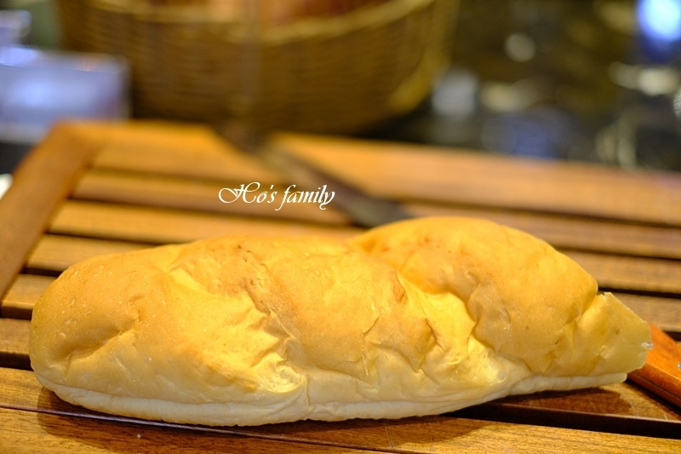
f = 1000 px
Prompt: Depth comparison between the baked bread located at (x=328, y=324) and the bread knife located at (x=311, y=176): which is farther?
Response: the bread knife

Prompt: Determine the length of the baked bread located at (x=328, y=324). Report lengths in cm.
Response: roughly 21.2 cm

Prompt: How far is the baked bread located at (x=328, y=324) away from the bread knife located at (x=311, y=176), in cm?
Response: roughly 13.7 cm

